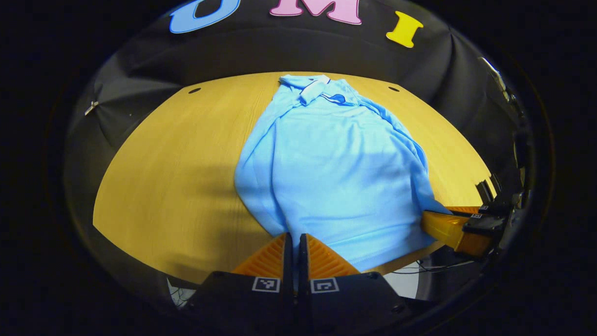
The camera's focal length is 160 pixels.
sensor-to-point (240, 127) distance = 254 mm
camera range to the polo shirt at (328, 170) = 191 mm
depth to point (357, 262) = 121 mm
less depth (point (203, 202) vs point (345, 132)) = point (203, 202)
nearer to lens (point (257, 149) / point (282, 238)) = point (282, 238)
viewer distance to point (407, 236) = 134 mm
